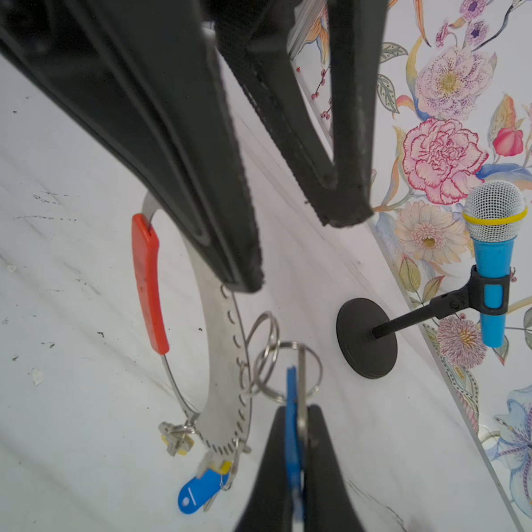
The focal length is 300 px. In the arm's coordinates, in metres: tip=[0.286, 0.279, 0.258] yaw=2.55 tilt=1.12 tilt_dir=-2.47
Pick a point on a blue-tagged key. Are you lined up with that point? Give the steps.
Blue-tagged key: at (292, 442)
Where the gripper would land if lowered vertically: (145, 444)
Error right in the picture ≈ -0.010 m, after correcting for the viewing angle (in raw pixels, the point is right of the landing spot)
Error up in the picture ≈ -0.007 m
Picture right, in the arm's axes = (cos(yaw), sin(yaw)) = (cos(2.55), sin(2.55)) = (-0.830, 0.558)
Picture up, in the arm's axes = (-sin(yaw), cos(yaw)) = (-0.558, -0.830)
Move = error right * picture right + error up * picture up = -0.010 * (-0.830, 0.558) + (-0.007) * (-0.558, -0.830) = (0.012, 0.000) m
New position = tip + move = (0.286, 0.279) + (0.012, 0.000) = (0.298, 0.279) m
Length of the move = sqrt(0.012^2 + 0.000^2) = 0.012 m
Lined up (within 0.02 m)? 0.012 < 0.02, so yes
